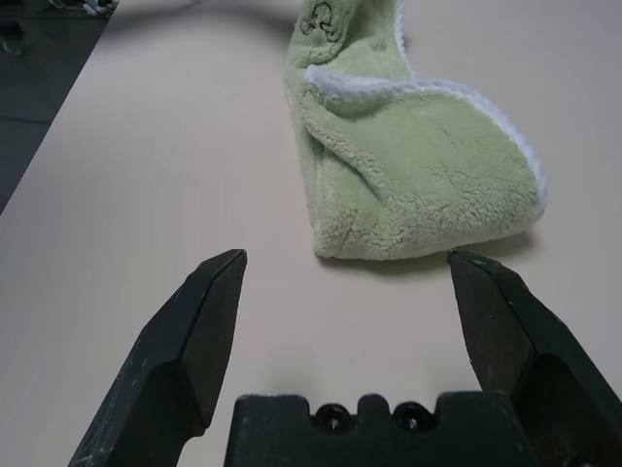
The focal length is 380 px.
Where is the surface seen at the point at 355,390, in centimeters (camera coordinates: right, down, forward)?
(2.1, 6.8, 16.5)

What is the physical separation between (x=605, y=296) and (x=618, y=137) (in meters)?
0.164

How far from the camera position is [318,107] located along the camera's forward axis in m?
0.166

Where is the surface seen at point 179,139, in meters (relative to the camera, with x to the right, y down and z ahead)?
(-0.085, -0.064, 0.252)

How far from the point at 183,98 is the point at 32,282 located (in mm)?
165

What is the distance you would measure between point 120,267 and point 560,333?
0.183m

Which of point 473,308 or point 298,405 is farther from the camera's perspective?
point 473,308

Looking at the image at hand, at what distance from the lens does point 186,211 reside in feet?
0.705

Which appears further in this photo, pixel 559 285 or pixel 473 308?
pixel 559 285

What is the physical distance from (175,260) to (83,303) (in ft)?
0.150

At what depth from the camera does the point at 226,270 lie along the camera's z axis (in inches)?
4.01

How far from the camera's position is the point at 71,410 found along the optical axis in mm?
147

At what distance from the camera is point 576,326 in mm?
192

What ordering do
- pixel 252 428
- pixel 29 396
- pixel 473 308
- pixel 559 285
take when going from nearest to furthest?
1. pixel 252 428
2. pixel 473 308
3. pixel 29 396
4. pixel 559 285

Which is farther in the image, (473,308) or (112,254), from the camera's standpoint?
(112,254)

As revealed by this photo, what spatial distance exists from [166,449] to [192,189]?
172 millimetres

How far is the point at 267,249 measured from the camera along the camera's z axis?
0.674 feet

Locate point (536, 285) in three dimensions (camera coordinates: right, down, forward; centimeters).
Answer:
(12.5, 2.7, 20.3)

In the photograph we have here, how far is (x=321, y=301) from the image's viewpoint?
0.624 ft

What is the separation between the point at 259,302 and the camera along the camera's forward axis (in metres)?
0.186

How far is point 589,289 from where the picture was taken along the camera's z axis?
0.206m

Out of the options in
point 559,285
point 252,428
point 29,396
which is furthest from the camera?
point 559,285
